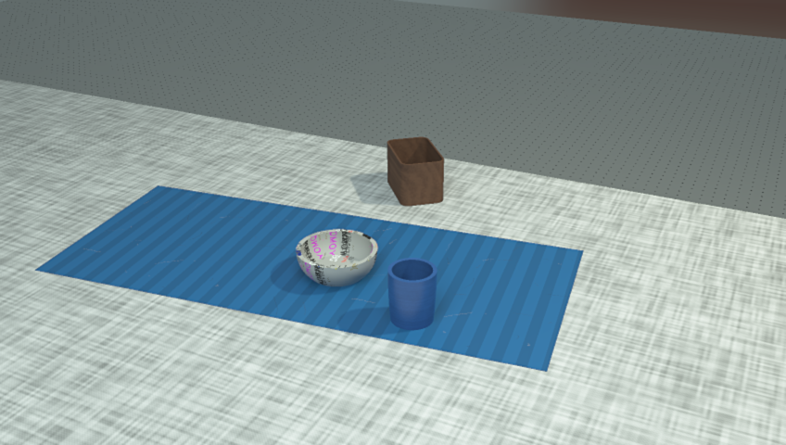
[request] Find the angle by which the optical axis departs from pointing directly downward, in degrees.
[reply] 63
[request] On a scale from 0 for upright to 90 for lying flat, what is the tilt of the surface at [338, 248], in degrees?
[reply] 30
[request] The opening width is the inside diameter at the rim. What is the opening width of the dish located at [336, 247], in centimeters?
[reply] 6.6
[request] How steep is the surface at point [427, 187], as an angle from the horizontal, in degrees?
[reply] 90
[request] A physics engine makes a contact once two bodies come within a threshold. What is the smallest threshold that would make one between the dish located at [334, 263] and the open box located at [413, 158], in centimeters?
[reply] 12.0
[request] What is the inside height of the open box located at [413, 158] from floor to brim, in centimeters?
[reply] 4.6
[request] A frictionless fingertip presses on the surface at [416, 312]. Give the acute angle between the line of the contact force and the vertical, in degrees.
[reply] 87
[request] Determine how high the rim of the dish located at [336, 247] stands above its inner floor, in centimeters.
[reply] 2.2
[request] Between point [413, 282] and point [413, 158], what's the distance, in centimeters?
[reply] 31.9
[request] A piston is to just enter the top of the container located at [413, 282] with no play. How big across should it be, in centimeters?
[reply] 3.4
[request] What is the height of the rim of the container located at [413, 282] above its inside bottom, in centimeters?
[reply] 4.5
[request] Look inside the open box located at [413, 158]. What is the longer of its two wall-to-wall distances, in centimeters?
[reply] 7.3
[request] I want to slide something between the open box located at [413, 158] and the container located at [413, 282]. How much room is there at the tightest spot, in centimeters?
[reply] 19.9
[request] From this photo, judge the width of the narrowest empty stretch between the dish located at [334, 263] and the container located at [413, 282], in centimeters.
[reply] 4.5
